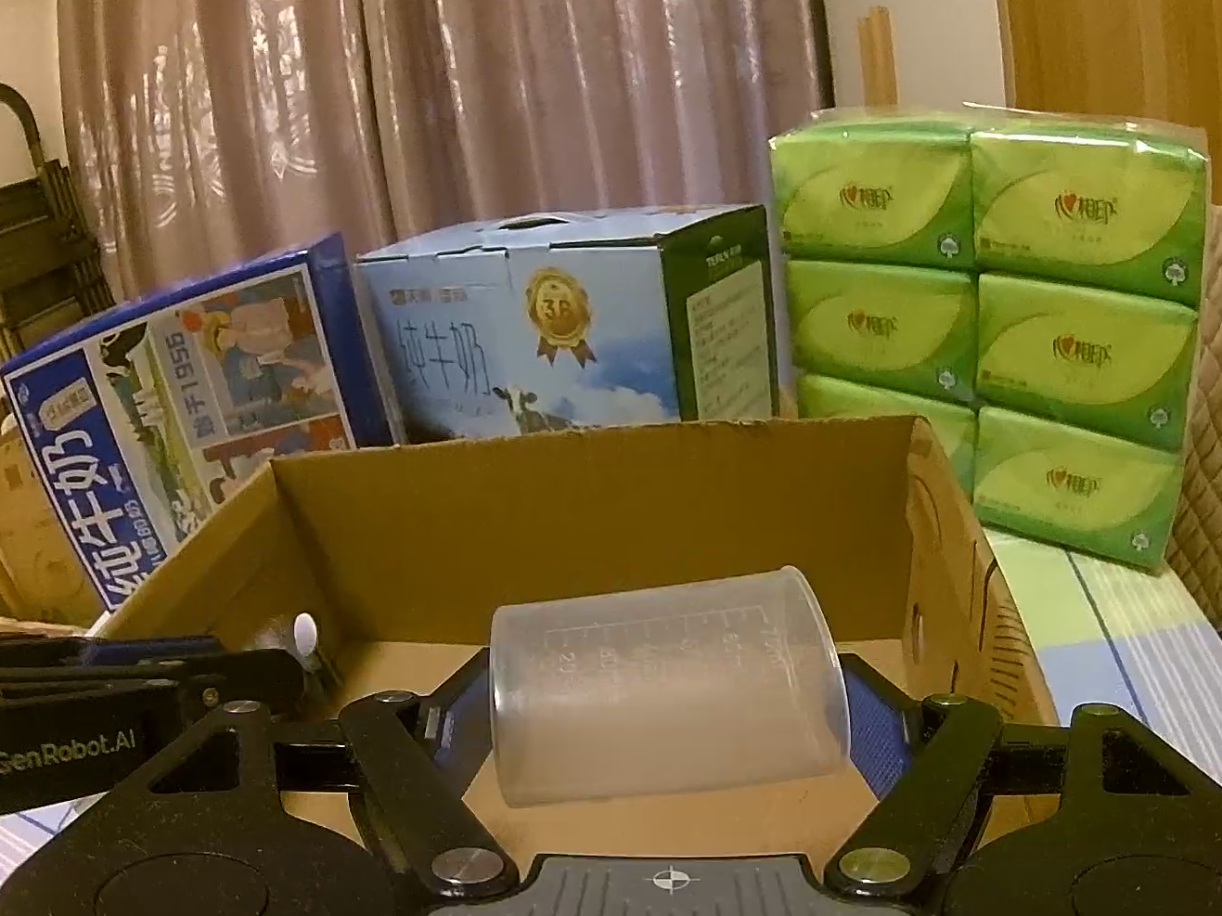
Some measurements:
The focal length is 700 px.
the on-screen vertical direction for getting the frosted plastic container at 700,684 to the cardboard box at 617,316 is up
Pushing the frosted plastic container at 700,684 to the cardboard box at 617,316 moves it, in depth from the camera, farther
